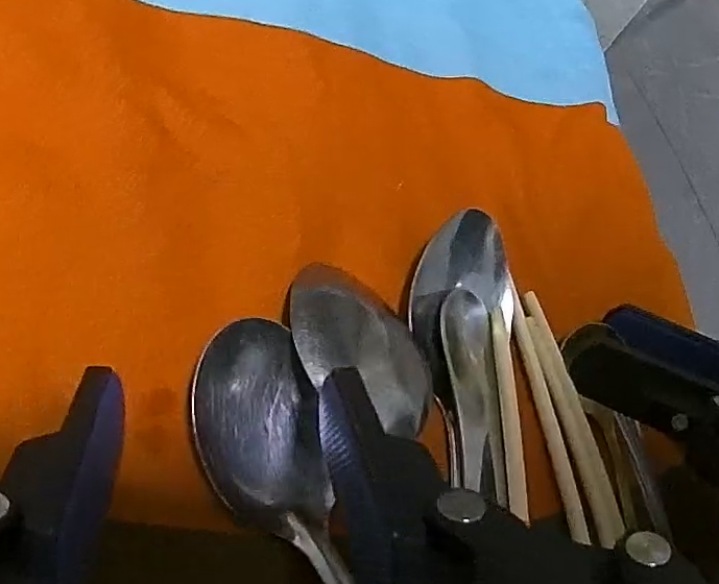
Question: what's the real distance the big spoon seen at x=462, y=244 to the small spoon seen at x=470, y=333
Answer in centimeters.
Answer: 2.5 cm.

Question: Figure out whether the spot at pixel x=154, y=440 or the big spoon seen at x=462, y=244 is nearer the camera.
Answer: The spot at pixel x=154, y=440.

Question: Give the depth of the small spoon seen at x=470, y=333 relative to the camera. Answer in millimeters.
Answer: 172 mm.

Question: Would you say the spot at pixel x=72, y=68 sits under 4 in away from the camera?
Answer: No.

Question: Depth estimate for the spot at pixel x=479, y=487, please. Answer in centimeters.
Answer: 15.4 cm.

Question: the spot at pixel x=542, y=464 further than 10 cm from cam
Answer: Yes.

